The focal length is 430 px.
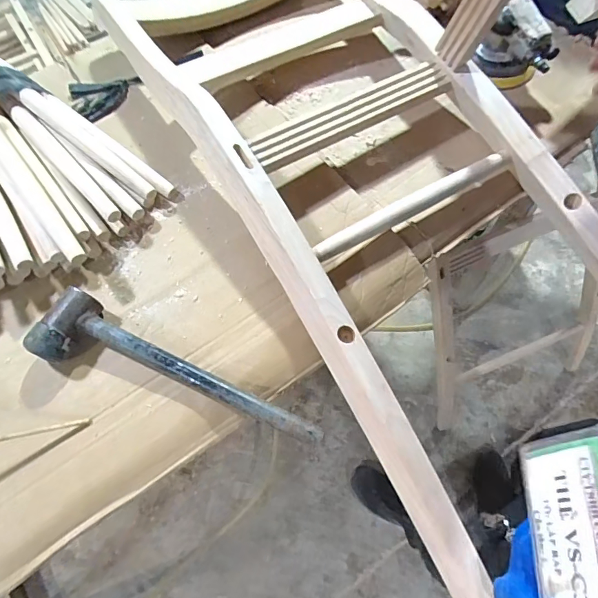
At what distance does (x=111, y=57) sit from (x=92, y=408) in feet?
1.92

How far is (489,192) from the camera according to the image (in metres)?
0.57

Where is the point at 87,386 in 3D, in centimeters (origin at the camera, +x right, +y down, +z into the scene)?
(-23.3, 9.6, 47.2)

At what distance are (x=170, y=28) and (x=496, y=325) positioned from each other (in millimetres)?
1160

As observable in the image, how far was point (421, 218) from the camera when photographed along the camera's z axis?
0.55 metres

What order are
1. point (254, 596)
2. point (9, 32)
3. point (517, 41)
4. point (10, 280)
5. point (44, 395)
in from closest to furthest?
point (44, 395) → point (10, 280) → point (517, 41) → point (254, 596) → point (9, 32)

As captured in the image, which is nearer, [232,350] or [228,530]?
[232,350]

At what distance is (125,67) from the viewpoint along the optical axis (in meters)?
0.70

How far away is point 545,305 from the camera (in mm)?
1327

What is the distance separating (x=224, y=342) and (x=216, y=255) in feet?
0.38

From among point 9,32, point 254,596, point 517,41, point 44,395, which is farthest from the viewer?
point 9,32

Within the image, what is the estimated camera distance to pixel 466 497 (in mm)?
1137

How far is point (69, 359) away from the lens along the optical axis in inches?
19.13

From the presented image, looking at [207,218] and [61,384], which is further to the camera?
[207,218]

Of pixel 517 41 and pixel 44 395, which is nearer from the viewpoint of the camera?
pixel 44 395

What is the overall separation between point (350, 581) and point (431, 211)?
95.7 centimetres

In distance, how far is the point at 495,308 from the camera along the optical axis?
1346 millimetres

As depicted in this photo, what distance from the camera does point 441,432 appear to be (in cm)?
119.0

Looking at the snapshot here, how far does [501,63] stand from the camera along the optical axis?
2.051 feet

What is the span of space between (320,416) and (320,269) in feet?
2.81

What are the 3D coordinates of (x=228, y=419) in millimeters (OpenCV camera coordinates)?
(-76, 129, 457)

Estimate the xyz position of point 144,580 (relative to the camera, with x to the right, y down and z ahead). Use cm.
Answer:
(-39.1, 71.1, 108.0)

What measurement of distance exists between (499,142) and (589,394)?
99.3 cm
